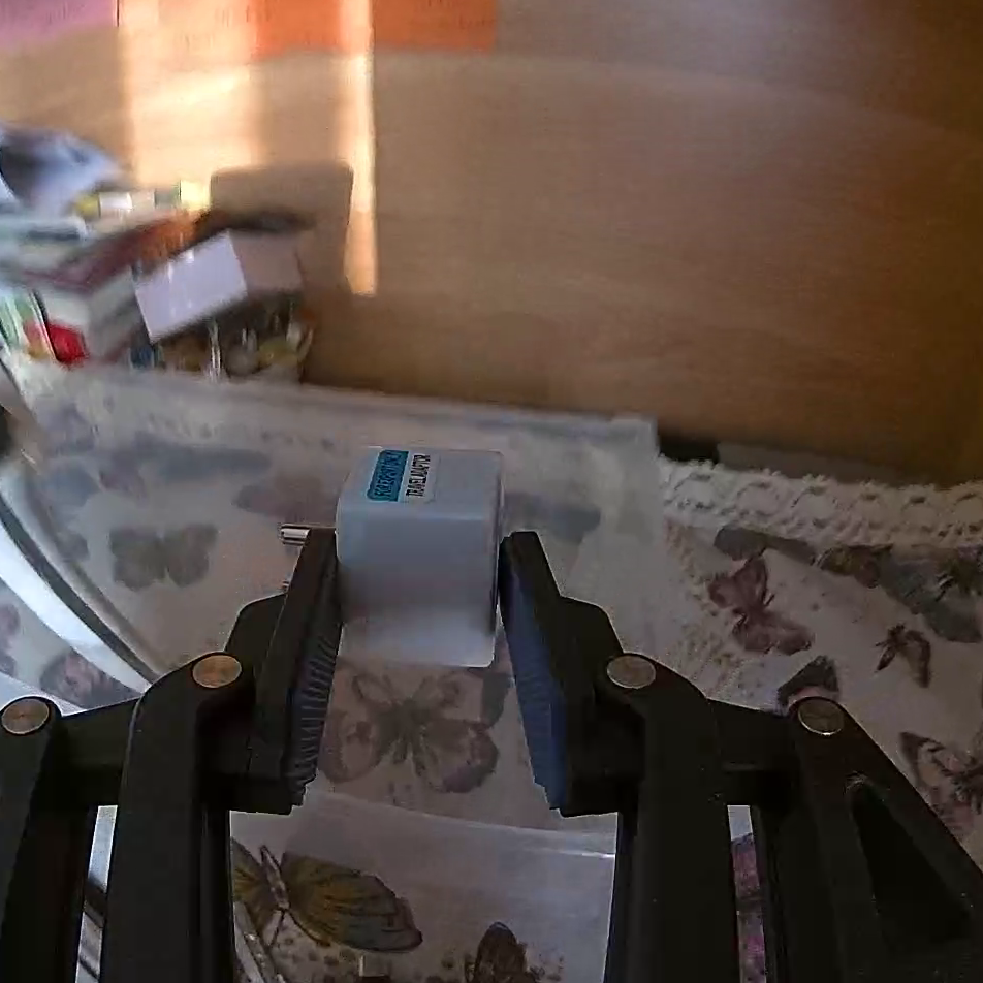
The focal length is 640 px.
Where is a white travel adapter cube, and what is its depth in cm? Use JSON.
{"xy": [419, 516], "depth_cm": 10.6}
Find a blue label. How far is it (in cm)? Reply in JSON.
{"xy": [390, 465], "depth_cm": 11.7}
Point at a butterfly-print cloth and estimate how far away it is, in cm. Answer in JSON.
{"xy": [172, 484], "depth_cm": 30.6}
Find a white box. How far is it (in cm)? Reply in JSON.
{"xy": [229, 270], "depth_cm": 30.9}
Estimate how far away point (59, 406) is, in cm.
33.2
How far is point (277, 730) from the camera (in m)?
0.069
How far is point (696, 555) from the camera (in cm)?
26.2
